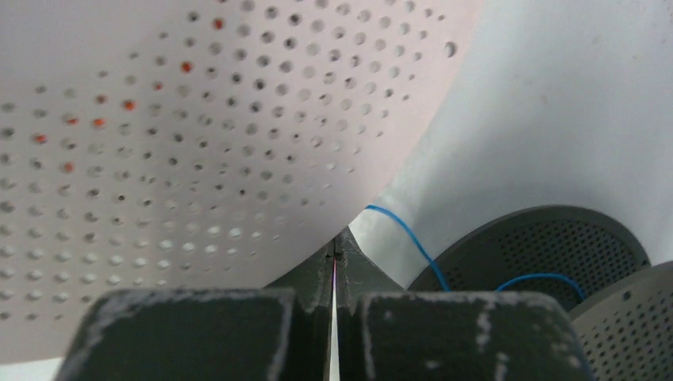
Need depth of pixel (8, 198) from the camera. Measure in millimetres.
64 mm
Looking at this photo, what's the depth of pixel (463, 17)? Measure in millimetres.
75 mm
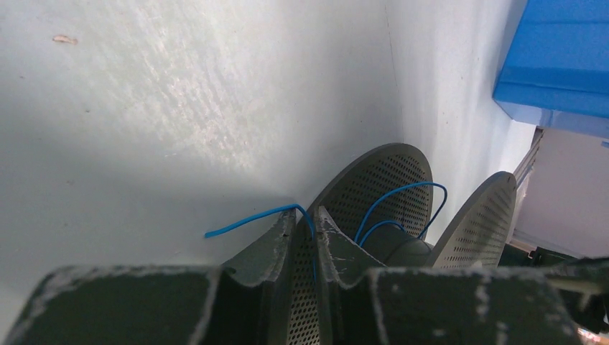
Need depth of pixel (74, 201) from the camera. Measure in millimetres.
87 mm
Looking at this photo, what's the depth of pixel (404, 66)? Measure in millimetres.
185 mm
